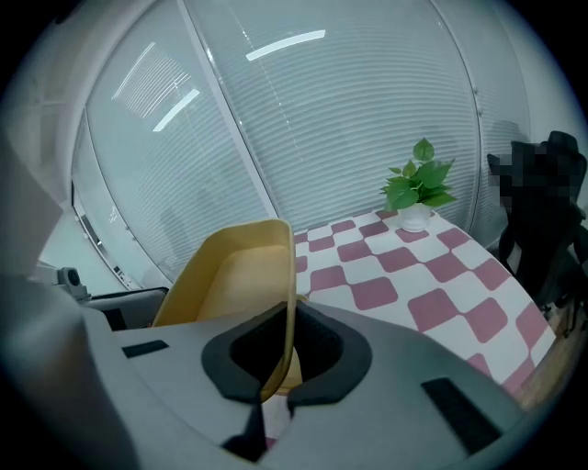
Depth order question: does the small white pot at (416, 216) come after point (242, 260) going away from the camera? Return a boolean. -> True
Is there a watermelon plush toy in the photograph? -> No, there is no watermelon plush toy in the photograph.
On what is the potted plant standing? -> On the checkered table surface
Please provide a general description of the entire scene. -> A gripper with dark fingers is positioned at the edge of a yellowish, open container beside a surface with a pink and white checkered pattern. A leafy green plant in a white pot stands towards the far side of that surface. Glass panels with horizontal blinds form the background, and a black office chair is visible on the right.
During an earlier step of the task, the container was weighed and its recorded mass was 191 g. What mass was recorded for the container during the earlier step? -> The recorded mass of the container was 191 g.
